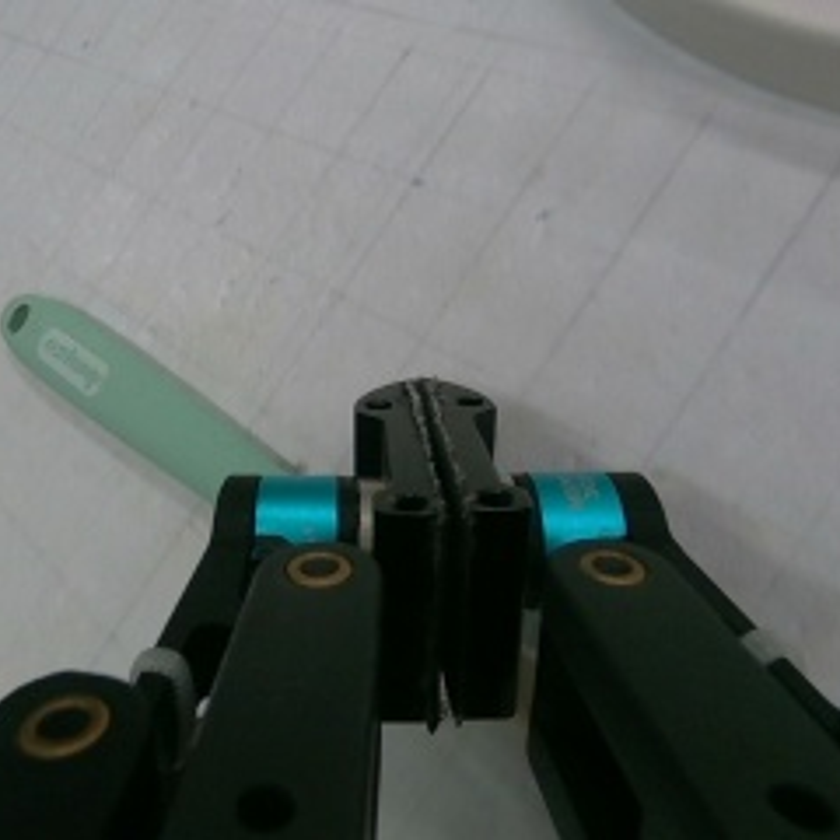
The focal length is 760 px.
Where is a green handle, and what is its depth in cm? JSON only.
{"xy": [78, 358], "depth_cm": 15.8}
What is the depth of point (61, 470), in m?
0.151
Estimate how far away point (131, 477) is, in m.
0.141
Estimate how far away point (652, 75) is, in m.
0.115
